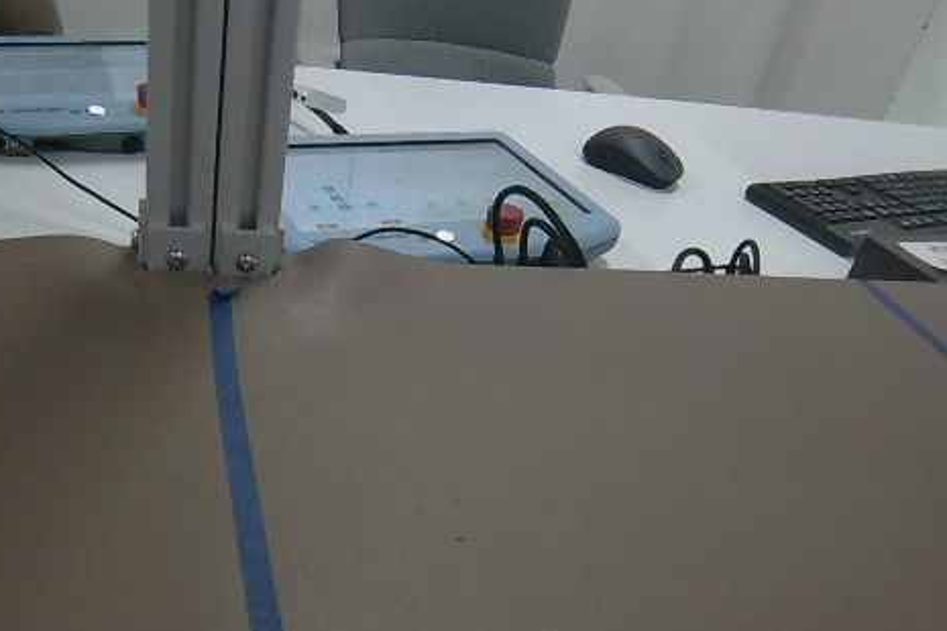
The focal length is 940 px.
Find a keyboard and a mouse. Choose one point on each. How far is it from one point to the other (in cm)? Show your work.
Keyboard: pixel (935, 204), depth ~ 97.8 cm
Mouse: pixel (632, 153), depth ~ 92.9 cm
Difference across the image ~ 33.0 cm
Depth difference = 97.8 - 92.9 = 4.9 cm
Total distance = sqrt(difference across the image**2 + depth difference**2) = sqrt(33.0**2 + 4.9**2) = 33.4 cm
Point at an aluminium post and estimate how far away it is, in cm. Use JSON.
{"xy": [220, 112], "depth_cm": 42.4}
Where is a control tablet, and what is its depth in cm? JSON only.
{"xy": [444, 192], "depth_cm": 76.9}
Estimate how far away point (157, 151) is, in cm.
42.7
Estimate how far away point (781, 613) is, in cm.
33.6
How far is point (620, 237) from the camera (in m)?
0.826
